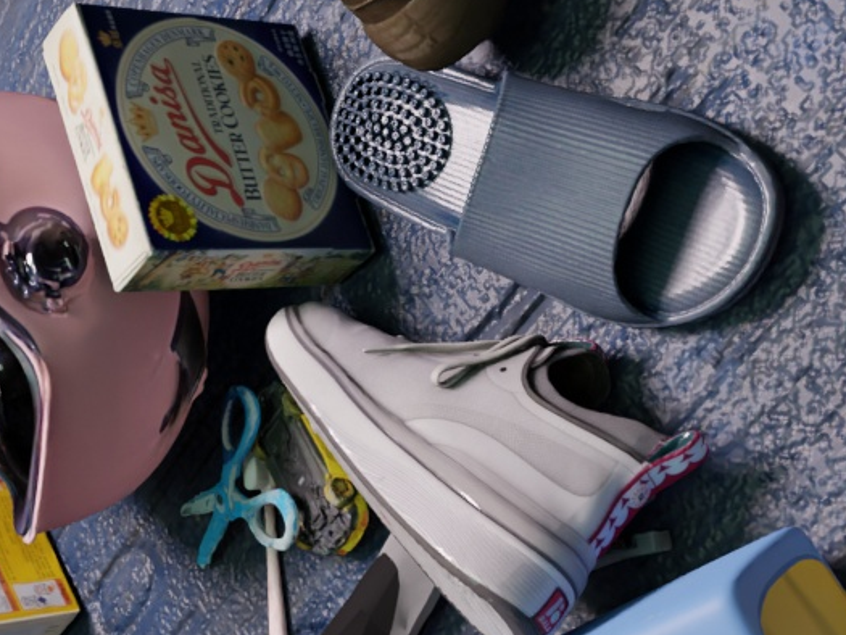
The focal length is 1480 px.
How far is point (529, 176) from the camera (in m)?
0.651
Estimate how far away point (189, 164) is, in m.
0.754
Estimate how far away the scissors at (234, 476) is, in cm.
85.1
